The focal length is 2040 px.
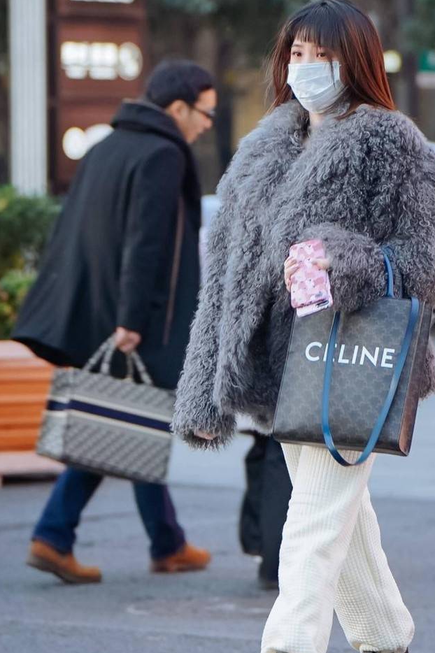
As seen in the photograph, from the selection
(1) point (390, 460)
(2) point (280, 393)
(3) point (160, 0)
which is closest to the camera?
(2) point (280, 393)

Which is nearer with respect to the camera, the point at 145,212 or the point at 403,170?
the point at 403,170

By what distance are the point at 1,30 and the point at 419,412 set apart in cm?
1274

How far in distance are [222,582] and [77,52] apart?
935 centimetres

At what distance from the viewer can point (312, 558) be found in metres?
4.52

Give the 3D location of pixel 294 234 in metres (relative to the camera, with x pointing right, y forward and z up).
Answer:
(0.17, 4.58, 0.21)

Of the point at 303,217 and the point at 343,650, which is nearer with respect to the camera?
the point at 303,217

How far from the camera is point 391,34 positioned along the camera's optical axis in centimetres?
3541

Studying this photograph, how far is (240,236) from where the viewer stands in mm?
4704

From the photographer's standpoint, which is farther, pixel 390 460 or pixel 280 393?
pixel 390 460

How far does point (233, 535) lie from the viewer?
28.7ft

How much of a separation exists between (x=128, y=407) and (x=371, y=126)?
115 inches

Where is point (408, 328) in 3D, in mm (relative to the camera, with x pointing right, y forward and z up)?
(418, 4459, -5)

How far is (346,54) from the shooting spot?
4.66m

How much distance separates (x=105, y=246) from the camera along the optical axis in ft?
24.8

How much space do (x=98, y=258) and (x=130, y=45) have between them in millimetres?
9381

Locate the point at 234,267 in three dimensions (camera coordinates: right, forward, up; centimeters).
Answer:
(4, 469, 14)

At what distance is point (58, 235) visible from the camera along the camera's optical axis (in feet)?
25.5

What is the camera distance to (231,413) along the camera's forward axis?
4.75 m

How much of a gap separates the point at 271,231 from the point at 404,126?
0.39 meters

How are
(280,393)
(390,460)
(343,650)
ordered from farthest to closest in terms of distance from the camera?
(390,460) > (343,650) > (280,393)

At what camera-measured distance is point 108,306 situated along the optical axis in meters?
7.55

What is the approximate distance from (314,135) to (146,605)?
9.54 feet
